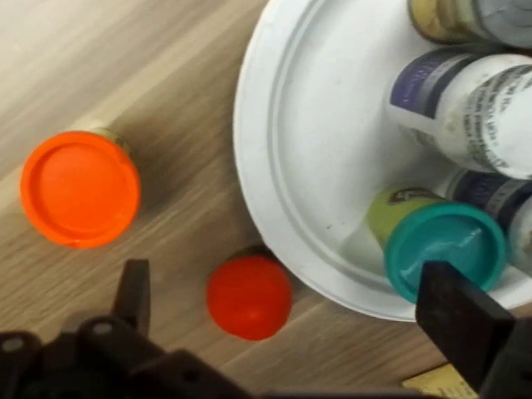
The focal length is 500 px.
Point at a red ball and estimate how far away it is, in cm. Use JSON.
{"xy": [248, 298], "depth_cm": 24.4}
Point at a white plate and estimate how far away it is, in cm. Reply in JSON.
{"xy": [326, 130], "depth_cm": 25.7}
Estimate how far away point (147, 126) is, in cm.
26.0
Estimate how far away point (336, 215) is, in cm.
27.0
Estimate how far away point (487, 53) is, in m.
0.206
